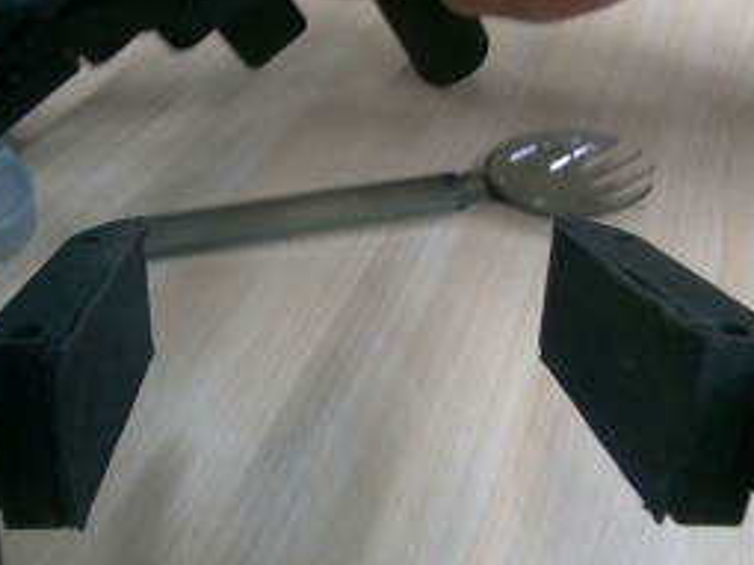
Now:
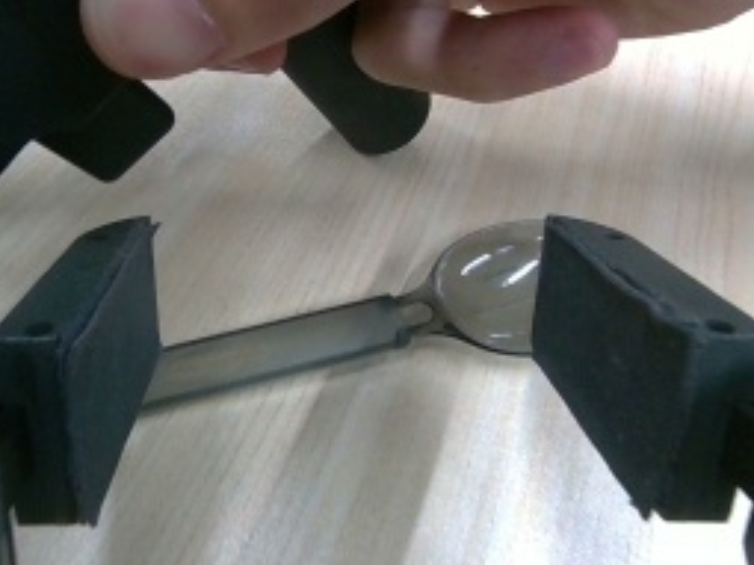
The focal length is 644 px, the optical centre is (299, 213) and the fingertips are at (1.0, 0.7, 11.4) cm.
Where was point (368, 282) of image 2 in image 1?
[437, 165]
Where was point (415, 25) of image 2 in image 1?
out of view
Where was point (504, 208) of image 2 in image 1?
[544, 126]
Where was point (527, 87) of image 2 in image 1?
[572, 9]
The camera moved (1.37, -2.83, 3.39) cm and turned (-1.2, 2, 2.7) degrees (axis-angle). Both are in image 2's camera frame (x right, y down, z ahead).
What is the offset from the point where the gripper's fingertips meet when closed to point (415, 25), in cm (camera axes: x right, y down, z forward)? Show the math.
Same point in image 1: out of view, so can't triangulate
Estimated depth ≈ 9.2 cm
Right of the camera = (x - centre x) × depth / focal length = (415 - 299) × 9.2 / 644 = 1.7 cm
Down from the camera = (y - centre y) × depth / focal length = (25 - 213) × 9.2 / 644 = -2.7 cm
From the fingertips = (right, down, depth) - fingertips = (1.7, -2.7, 9.2) - (1.0, 0.7, 11.4) = (0.7, -3.4, -2.2) cm
Is that point where the fingertips would close? no
